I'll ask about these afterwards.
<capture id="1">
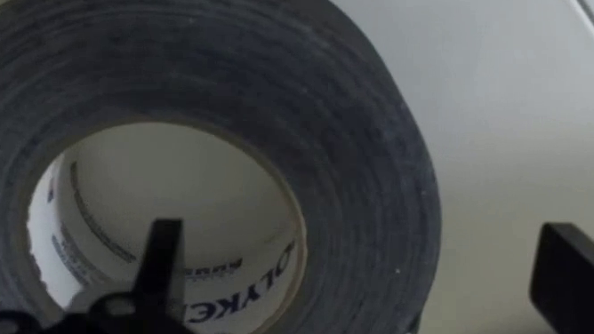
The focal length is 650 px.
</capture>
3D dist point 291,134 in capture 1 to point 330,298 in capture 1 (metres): 0.05
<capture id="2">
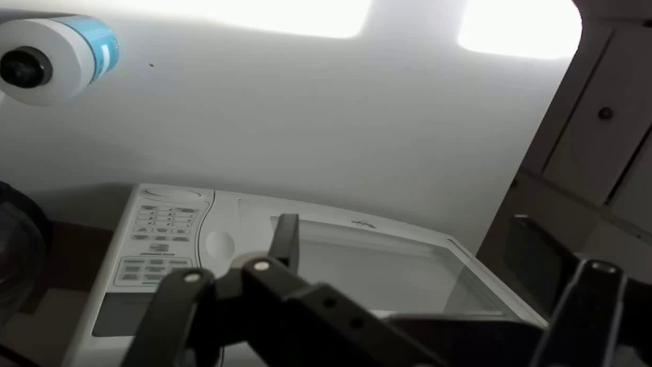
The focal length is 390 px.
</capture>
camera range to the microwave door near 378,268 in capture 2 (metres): 0.52
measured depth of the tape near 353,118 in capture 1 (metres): 0.17
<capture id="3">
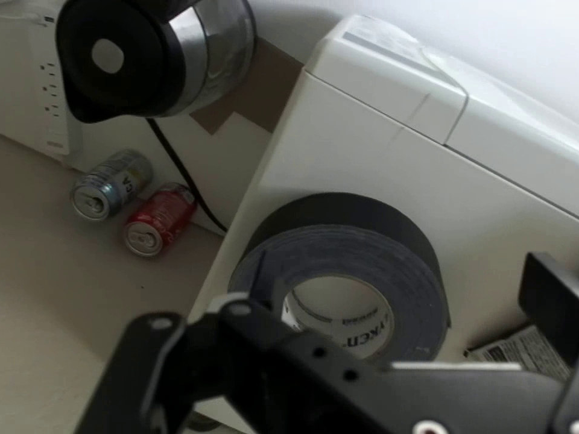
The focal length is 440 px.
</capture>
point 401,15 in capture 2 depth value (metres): 0.52
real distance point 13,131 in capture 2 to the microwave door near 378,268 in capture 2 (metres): 0.47
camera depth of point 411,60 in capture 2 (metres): 0.55
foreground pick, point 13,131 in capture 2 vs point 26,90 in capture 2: point 26,90 in capture 2
